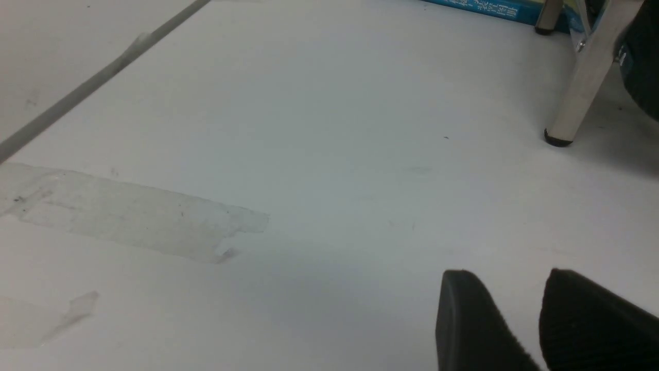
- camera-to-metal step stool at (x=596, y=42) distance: 33 cm
